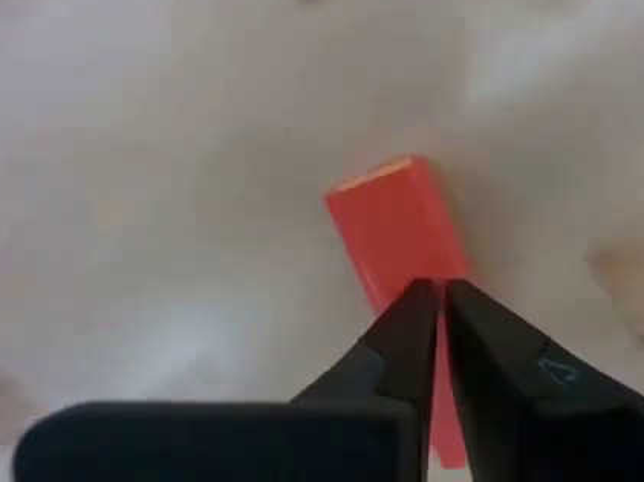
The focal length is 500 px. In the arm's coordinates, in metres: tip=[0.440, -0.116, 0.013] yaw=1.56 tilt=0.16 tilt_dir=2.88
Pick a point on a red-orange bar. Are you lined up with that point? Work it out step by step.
Red-orange bar: pixel (395, 230)
Where the gripper would land: (432, 269)
Error right in the image ≈ -0.010 m
Error up in the image ≈ 0.013 m
Image right, in the arm's axes = (cos(yaw), sin(yaw)) = (cos(1.56), sin(1.56)) = (0.011, 1.000)
Image up, in the arm's axes = (-sin(yaw), cos(yaw)) = (-1.000, 0.011)
Move = error right * image right + error up * image up = -0.010 * (0.011, 1.000) + 0.013 * (-1.000, 0.011) = (-0.013, -0.010) m
New position = tip + move = (0.440, -0.116) + (-0.013, -0.010) = (0.427, -0.126) m
Length of the move = sqrt((-0.013)^2 + (-0.010)^2) = 0.016 m
Lined up (within 0.02 m)? 0.016 < 0.02, so yes
